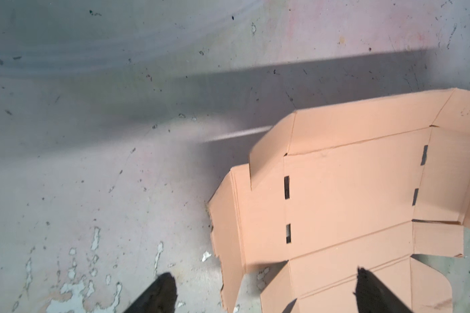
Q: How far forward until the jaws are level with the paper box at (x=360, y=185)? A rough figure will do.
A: About 12 centimetres
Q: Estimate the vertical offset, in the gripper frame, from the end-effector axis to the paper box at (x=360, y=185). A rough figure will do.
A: Down 4 centimetres
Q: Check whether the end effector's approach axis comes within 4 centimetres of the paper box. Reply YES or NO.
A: NO
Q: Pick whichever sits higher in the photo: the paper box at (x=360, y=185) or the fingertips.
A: The paper box at (x=360, y=185)
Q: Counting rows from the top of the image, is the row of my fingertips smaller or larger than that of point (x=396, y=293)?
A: Smaller
